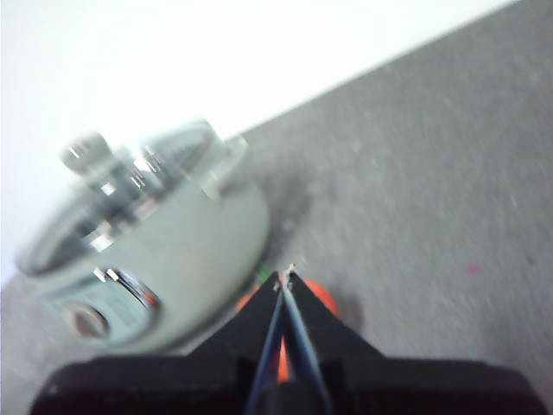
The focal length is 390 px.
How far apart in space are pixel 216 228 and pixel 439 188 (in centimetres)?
21.7

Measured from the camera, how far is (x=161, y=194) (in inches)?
13.17

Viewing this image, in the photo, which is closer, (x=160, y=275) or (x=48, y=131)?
(x=160, y=275)

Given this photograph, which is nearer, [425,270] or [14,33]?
[425,270]

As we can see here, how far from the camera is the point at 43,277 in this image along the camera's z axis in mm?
335

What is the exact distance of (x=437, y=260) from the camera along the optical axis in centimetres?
31.0

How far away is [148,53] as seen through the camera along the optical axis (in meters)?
0.768

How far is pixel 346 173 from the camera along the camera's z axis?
1.600 feet

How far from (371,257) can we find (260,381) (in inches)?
11.10

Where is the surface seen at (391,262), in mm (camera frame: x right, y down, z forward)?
(93, 48, 333)

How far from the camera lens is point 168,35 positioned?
744 millimetres

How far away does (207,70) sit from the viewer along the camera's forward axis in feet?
2.567

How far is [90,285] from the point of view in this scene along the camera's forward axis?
323mm

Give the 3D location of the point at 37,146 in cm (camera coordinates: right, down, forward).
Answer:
(-58.2, -14.1, 92.6)

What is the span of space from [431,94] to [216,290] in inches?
15.45

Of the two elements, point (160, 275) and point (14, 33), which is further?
point (14, 33)

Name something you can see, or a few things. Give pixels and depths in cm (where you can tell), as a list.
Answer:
- pot [151,260]: 32.9 cm
- pumpkin [321,298]

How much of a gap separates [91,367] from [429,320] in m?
0.260
